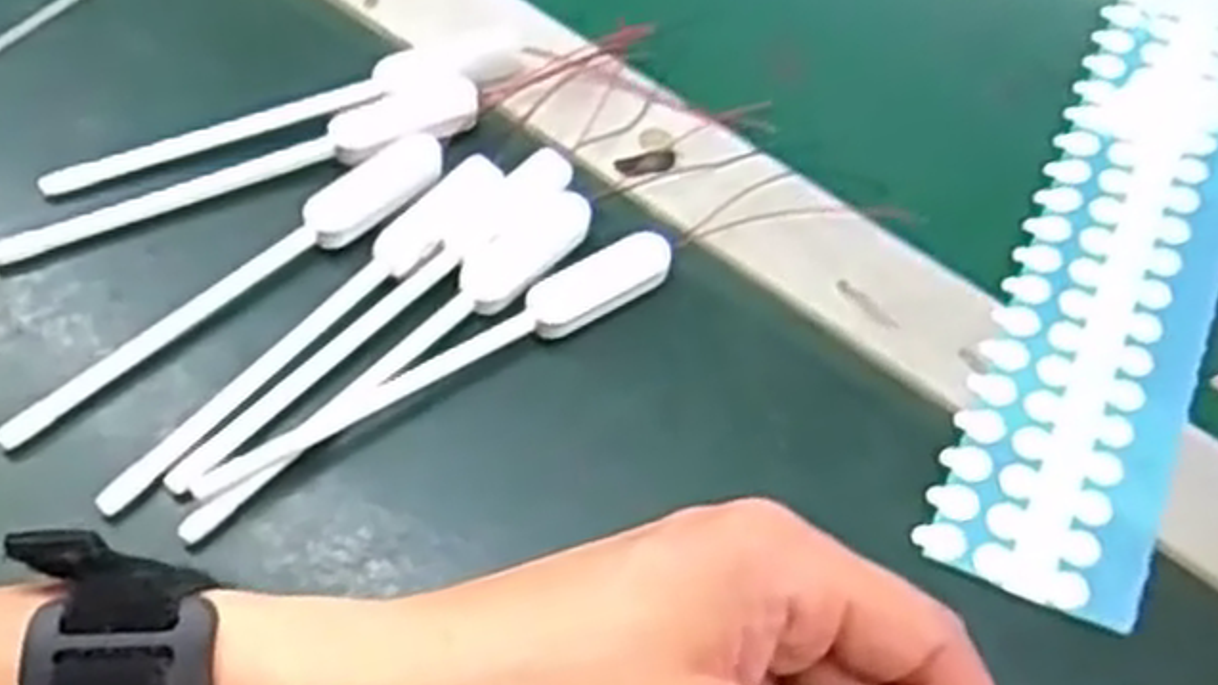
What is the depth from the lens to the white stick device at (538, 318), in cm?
37.6
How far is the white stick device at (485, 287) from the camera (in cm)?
37.5
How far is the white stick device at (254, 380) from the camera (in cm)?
37.6
